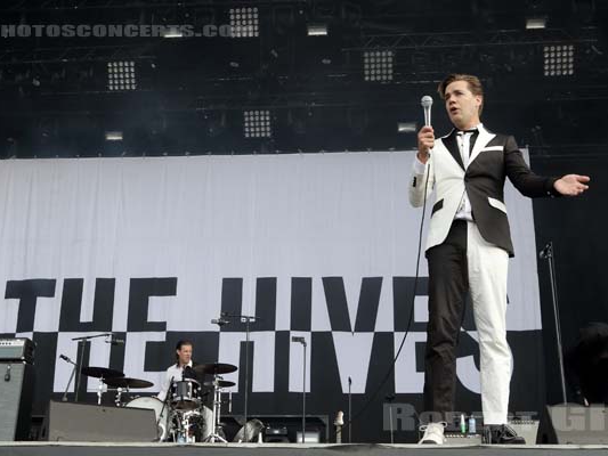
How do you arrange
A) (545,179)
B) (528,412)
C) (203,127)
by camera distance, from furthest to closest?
(203,127) > (528,412) > (545,179)

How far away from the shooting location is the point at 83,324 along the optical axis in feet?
27.0

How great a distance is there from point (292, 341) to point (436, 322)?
499 cm

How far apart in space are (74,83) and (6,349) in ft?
15.0

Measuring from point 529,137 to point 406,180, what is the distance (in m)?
1.45

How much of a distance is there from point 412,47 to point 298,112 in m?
1.46

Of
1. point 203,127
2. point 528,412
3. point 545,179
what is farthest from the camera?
point 203,127

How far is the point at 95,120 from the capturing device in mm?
8907

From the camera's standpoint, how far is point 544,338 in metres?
8.51

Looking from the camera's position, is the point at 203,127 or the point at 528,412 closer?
the point at 528,412

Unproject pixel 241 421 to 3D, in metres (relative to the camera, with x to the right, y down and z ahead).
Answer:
(-0.56, 1.72, 7.60)

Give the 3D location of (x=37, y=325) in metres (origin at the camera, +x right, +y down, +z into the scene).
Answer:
(-2.58, 0.94, 8.25)

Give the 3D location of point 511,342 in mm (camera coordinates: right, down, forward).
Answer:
(1910, 1055, 7878)

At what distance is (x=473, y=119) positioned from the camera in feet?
10.2

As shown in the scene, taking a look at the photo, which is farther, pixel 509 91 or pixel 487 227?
pixel 509 91

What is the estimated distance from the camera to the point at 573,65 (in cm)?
797

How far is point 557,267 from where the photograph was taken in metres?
8.66

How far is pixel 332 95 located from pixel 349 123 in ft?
1.42

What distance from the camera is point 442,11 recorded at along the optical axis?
305 inches

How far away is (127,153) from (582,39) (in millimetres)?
4716

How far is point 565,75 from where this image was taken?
26.4ft

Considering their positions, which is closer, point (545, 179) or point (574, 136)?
point (545, 179)

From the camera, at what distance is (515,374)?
7839mm
